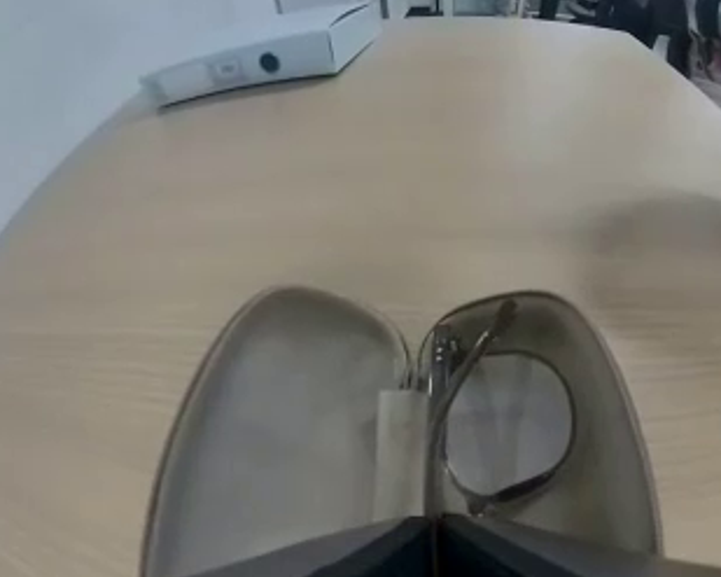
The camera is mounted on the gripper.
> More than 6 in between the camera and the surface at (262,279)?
yes
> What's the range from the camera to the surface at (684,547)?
3.3 in
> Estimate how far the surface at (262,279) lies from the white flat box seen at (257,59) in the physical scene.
14.8 in
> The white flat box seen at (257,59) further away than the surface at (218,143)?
yes
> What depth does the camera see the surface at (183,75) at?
18.8 in
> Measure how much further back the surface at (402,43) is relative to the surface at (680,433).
16.2 in
